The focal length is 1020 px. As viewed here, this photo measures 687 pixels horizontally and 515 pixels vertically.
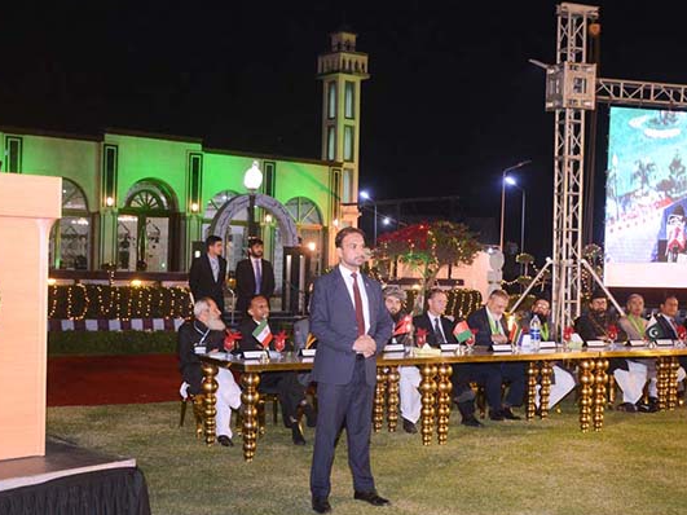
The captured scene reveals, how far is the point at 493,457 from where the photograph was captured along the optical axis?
6995 mm

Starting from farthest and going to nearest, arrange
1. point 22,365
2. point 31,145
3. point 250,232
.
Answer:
point 31,145
point 250,232
point 22,365

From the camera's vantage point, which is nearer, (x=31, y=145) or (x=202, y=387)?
(x=202, y=387)

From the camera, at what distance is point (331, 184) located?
25.7 meters

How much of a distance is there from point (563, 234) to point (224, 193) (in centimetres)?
1282

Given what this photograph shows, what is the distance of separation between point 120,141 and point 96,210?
5.28 feet

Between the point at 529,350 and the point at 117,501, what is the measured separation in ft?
18.2

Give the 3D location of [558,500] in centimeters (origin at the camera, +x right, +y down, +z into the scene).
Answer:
(118, 134, 566)

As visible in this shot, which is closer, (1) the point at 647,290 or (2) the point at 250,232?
(2) the point at 250,232

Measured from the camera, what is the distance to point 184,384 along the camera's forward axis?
786 cm

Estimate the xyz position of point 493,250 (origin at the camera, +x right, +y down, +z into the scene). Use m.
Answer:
(3.53, -0.17, 24.02)

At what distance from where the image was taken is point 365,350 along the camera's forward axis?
523cm

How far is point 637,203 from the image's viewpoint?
15.5 m

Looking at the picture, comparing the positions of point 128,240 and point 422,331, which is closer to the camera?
point 422,331

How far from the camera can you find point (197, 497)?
5593mm

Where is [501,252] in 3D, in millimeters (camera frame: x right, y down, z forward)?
(3744, -109, 24243)

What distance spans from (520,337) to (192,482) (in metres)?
3.58

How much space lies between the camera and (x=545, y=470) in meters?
6.54

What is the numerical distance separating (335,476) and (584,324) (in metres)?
4.45

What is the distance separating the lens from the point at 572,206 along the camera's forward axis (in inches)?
487

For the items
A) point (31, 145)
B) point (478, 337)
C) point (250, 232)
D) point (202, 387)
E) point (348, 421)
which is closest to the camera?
point (348, 421)

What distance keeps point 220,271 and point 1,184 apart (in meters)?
6.97

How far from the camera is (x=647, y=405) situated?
9.54m
